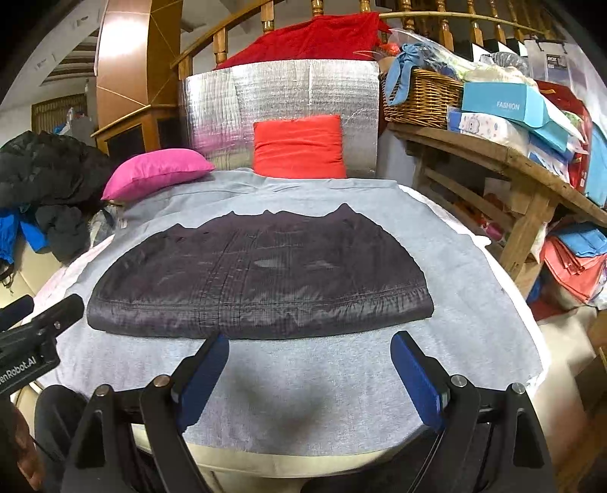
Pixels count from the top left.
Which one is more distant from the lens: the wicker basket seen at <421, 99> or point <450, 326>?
the wicker basket seen at <421, 99>
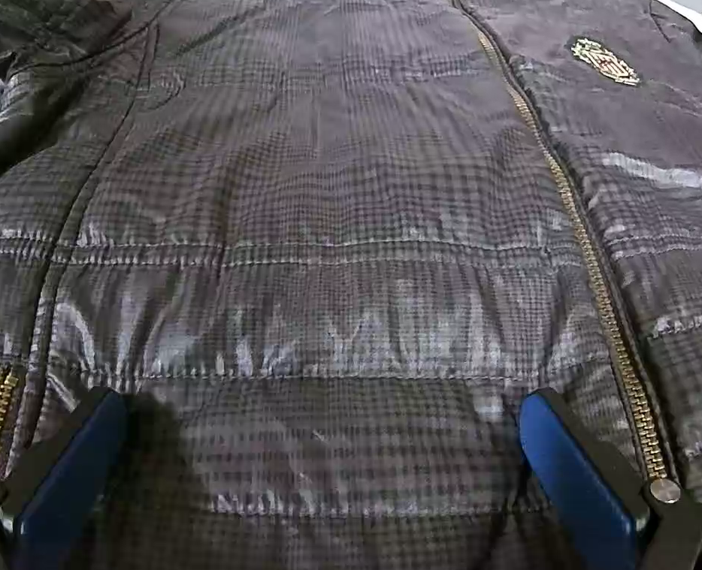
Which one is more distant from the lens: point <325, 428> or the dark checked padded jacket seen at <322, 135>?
the dark checked padded jacket seen at <322, 135>
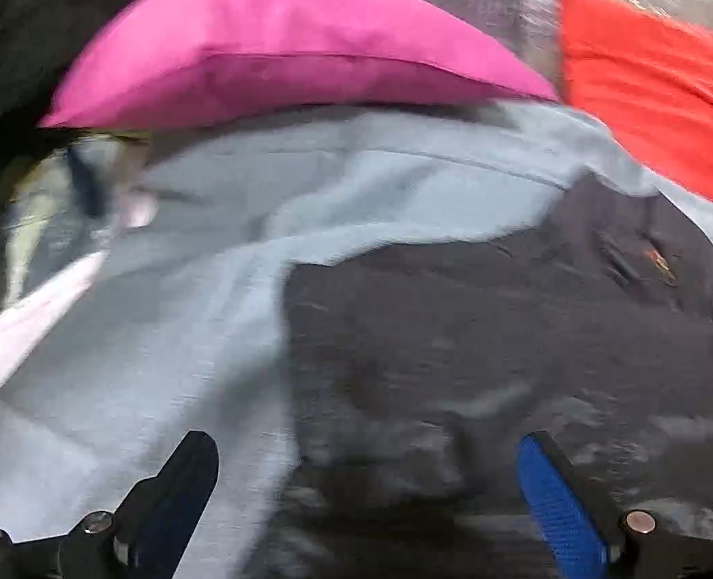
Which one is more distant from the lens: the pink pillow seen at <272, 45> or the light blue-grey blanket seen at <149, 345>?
the pink pillow
